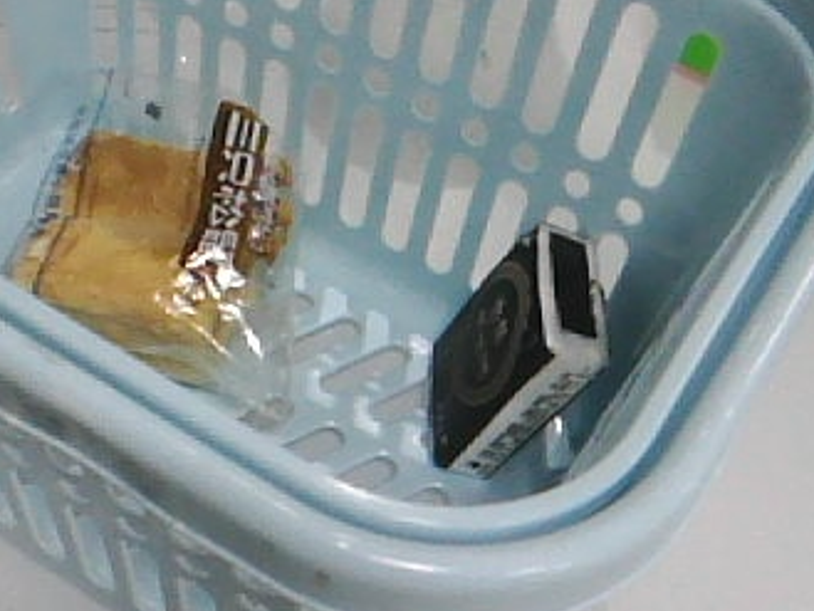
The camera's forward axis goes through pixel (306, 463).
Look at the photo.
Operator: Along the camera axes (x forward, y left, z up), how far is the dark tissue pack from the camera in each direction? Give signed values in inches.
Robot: 14.8, -2.6, 1.4
